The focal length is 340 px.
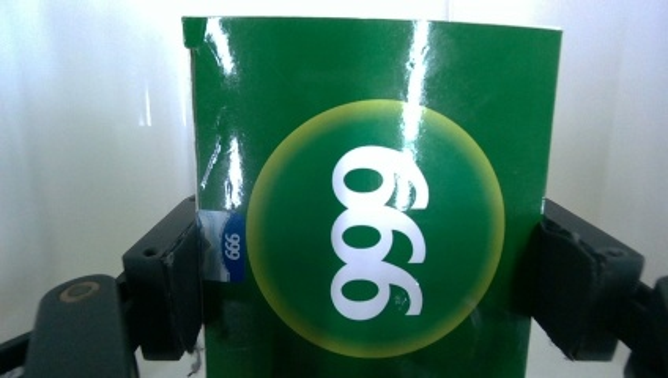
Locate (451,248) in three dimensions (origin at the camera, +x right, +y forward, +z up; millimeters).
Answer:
(26, 76, -13)

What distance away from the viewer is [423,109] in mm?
71

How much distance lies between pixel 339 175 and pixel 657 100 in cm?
26.5

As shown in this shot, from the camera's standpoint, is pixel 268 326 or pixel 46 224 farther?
pixel 46 224

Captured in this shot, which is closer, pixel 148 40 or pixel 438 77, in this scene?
pixel 438 77

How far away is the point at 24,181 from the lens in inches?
7.03

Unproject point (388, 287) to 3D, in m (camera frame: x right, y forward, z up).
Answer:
(0.012, 0.076, -0.022)

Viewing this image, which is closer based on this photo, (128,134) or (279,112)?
(279,112)

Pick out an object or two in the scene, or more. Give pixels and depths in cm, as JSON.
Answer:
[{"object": "green box", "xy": [371, 196], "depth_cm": 7.3}]

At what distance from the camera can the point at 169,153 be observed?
0.187 meters

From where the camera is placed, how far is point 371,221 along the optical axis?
0.074m

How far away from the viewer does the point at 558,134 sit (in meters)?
0.217

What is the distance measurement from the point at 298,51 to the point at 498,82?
0.136ft

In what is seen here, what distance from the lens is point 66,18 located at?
173 mm

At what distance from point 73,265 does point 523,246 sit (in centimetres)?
21.7

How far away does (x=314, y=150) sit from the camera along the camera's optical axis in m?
0.072

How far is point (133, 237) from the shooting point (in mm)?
189

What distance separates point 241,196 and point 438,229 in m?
0.043
